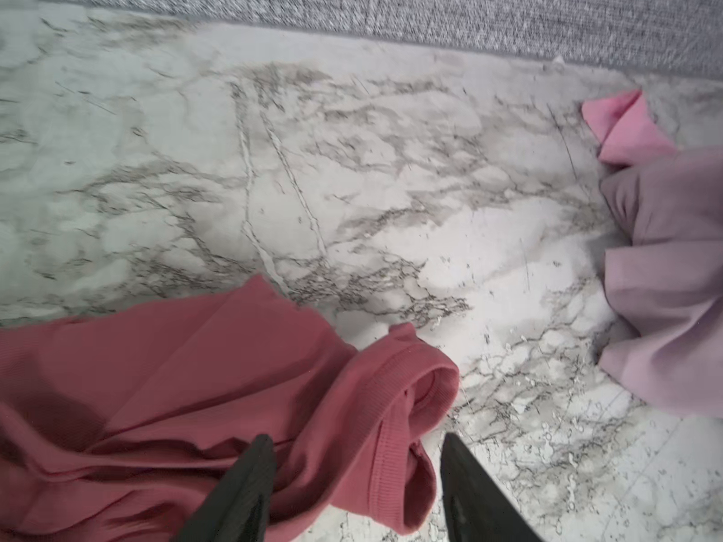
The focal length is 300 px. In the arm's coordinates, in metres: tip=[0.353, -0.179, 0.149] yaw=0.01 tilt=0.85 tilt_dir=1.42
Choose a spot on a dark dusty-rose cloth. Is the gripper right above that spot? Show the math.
Dark dusty-rose cloth: pixel (111, 413)
Spot straight below the gripper: (326, 432)
Error right in the picture ≈ -0.125 m
Error up in the picture ≈ 0.010 m
Picture right, in the arm's axes = (cos(yaw), sin(yaw)) = (cos(0.01), sin(0.01)) = (1.000, 0.010)
Picture up, in the arm's axes = (-sin(yaw), cos(yaw)) = (-0.010, 1.000)
Move = error right * picture right + error up * picture up = -0.125 * (1.000, 0.010) + 0.010 * (-0.010, 1.000) = (-0.125, 0.009) m
Goal = tip + move = (0.353, -0.179) + (-0.125, 0.009) = (0.228, -0.170) m
Distance to move = sqrt((-0.125)^2 + 0.009^2) = 0.125 m
Lined up (within 0.02 m)? 0.125 >= 0.02, so no
